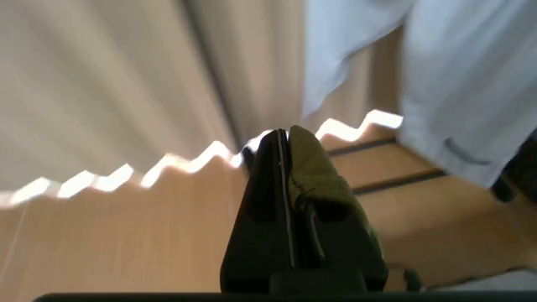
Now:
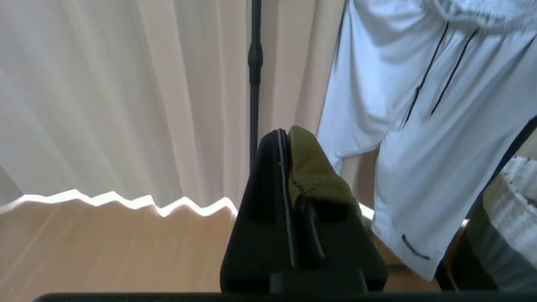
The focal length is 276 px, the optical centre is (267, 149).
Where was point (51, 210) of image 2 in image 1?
[22, 211]
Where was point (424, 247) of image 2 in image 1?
[483, 150]
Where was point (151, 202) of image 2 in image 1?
[131, 171]
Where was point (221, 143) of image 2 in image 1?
[180, 78]
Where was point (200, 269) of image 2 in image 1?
[205, 234]
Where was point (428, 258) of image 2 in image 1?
[487, 163]
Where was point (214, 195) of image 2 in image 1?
[197, 145]
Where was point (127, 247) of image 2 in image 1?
[117, 228]
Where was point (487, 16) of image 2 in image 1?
out of view
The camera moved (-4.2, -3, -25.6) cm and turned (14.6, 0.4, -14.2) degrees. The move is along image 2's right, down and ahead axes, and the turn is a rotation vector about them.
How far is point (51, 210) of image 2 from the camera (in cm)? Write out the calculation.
In image 1: (22, 211)
Lens distortion: small
Corrected for the turn = (22, 211) rotated by (-14.6, -0.4, 14.2) degrees = (-15, 221)
Shift in x = -15 - 51 = -66 px
Pixels from centre = -15 - 267 = -282 px
Depth = (focal length × move right - pixels from centre × move ahead) / shift = (276 × (-4.2) - (-282) × (-25.6)) / (-66) = (-1159.2 - 7219.2) / (-66) = -8378.4 / (-66) = 126.9 cm
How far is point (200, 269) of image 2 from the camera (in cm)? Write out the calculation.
In image 1: (205, 234)
Lens distortion: small
Corrected for the turn = (205, 234) rotated by (-14.6, -0.4, 14.2) degrees = (165, 298)
Shift in x = 165 - 200 = -35 px
Pixels from centre = 165 - 267 = -102 px
Depth = (focal length × move right - pixels from centre × move ahead) / shift = (276 × (-4.2) - (-102) × (-25.6)) / (-35) = (-1159.2 - 2611.2) / (-35) = -3770.4 / (-35) = 107.7 cm
